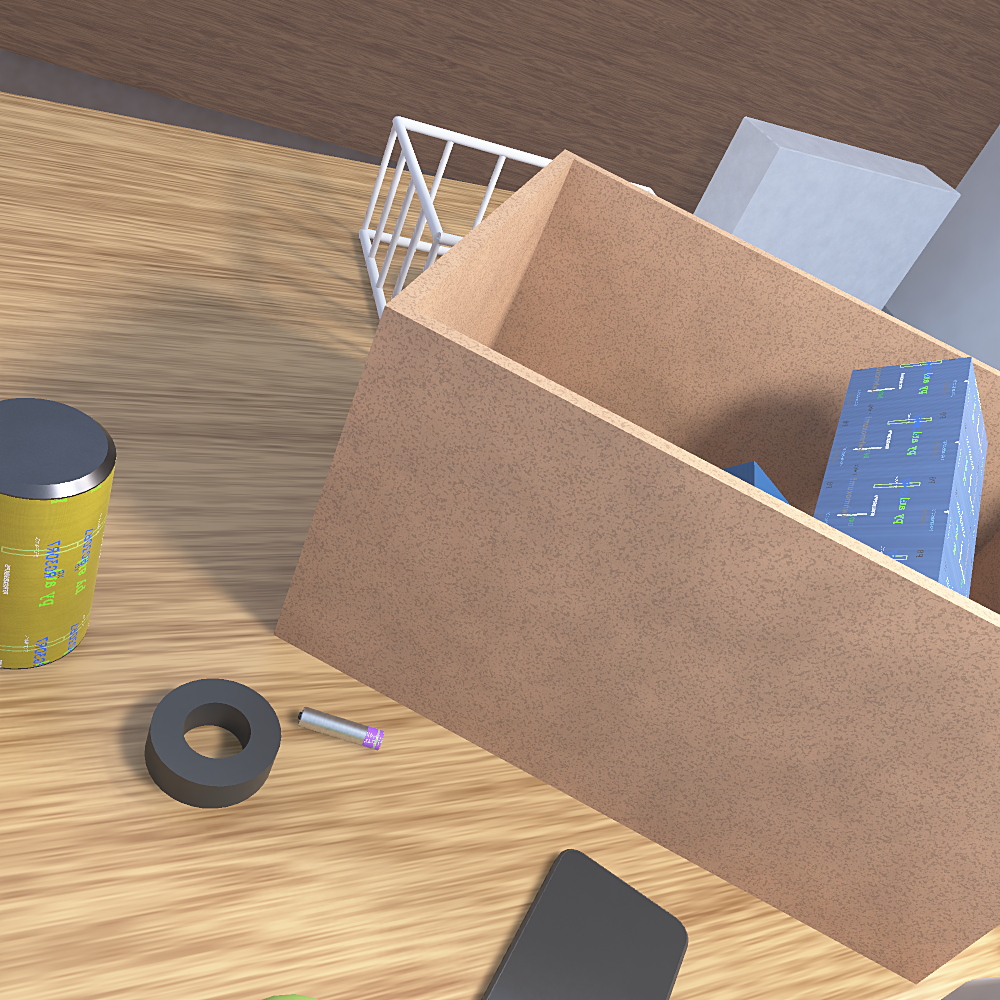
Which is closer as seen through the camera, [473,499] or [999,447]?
[473,499]

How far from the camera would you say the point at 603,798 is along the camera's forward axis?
0.542 m

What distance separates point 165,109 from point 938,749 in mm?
3264

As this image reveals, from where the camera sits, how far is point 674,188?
3.773 meters

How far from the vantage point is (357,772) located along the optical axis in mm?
511

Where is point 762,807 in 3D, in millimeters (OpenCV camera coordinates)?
(134, 157, 508)

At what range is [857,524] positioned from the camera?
518mm

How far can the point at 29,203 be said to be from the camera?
0.790 m

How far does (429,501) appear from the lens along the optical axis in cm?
47.4

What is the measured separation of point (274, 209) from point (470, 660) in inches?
22.80

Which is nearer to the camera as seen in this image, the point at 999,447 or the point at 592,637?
the point at 592,637

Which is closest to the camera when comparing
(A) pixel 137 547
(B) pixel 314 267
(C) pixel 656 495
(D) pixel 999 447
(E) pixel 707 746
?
(C) pixel 656 495

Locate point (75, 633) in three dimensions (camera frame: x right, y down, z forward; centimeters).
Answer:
(-21.0, 6.6, 49.1)

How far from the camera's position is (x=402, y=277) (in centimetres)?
81.0

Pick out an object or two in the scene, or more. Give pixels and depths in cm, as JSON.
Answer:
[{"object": "battery", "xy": [340, 728], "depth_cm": 51.6}]

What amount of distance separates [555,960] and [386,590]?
19.5 centimetres

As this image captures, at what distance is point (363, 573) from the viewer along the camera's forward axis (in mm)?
512

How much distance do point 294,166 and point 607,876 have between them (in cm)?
78.3
